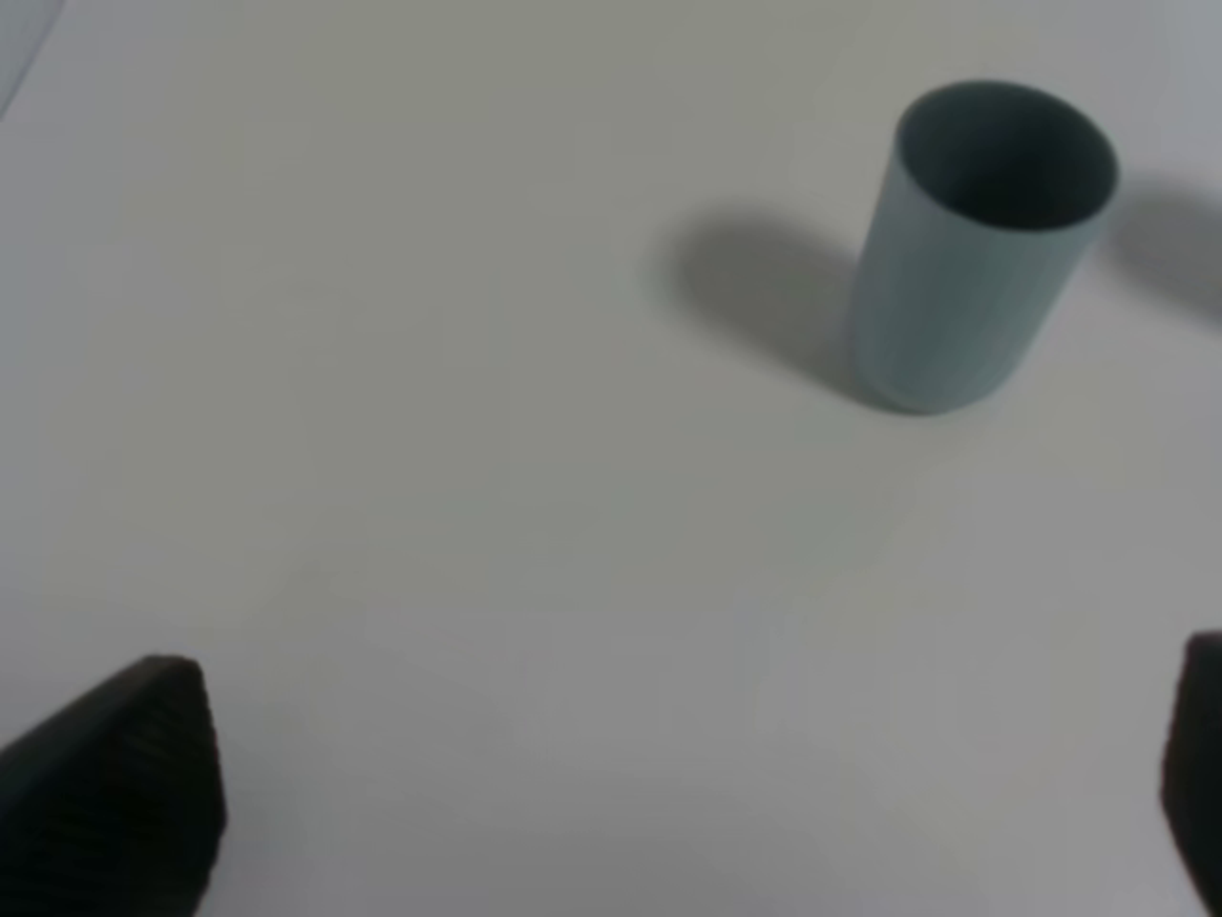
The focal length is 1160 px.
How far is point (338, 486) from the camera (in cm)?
35.6
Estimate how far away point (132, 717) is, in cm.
10.0
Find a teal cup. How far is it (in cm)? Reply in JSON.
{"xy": [978, 243], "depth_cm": 32.0}
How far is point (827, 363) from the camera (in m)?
0.398
